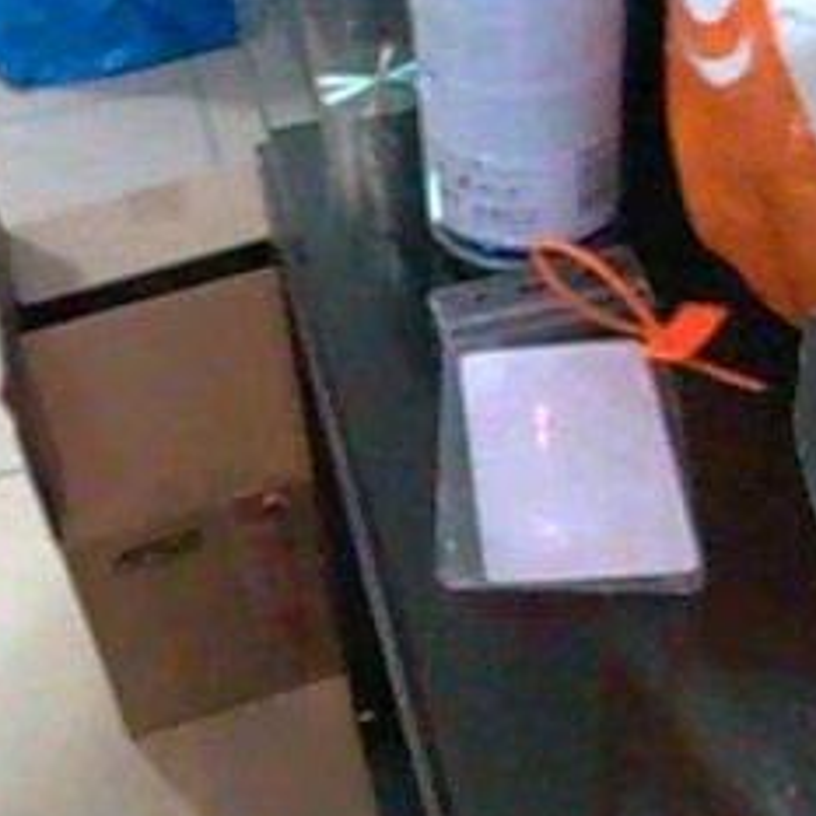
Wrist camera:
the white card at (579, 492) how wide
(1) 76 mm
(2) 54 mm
2
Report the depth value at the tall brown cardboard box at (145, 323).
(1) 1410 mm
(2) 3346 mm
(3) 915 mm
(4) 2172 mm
3
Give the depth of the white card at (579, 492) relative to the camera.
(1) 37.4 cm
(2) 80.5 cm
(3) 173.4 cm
1
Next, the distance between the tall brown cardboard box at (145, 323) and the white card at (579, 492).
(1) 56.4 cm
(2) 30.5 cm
1
